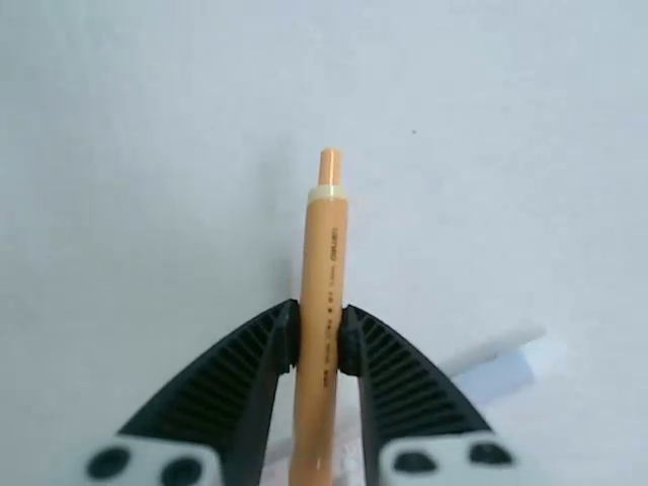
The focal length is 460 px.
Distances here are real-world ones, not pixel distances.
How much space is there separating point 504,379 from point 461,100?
0.097 m

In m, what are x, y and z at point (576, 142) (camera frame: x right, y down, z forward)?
(0.083, -0.034, 0.156)

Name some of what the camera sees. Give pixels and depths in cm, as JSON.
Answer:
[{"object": "orange pen", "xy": [326, 253], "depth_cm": 12.7}]

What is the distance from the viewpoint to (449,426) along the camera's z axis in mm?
86

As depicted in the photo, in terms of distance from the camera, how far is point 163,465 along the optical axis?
74 millimetres

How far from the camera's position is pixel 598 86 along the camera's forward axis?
0.506 feet

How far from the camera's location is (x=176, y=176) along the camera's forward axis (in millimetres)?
150

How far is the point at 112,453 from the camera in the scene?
0.075 m

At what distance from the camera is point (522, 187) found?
156 mm

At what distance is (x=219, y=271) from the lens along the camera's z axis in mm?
153

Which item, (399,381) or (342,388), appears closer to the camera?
(399,381)

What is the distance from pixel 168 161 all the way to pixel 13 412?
0.100 m

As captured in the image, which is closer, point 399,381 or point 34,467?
point 399,381

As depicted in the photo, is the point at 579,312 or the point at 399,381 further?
the point at 579,312

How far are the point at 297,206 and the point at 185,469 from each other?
9.3 cm

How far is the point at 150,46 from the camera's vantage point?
146 mm

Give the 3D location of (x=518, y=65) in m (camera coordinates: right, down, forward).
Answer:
(0.062, -0.059, 0.152)
